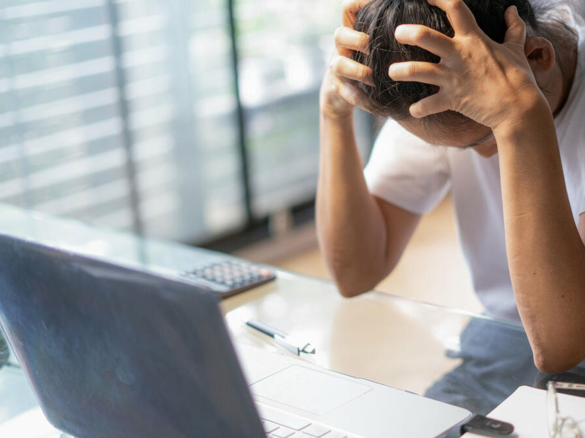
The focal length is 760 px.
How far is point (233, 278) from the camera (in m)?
1.080
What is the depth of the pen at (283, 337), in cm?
90.0
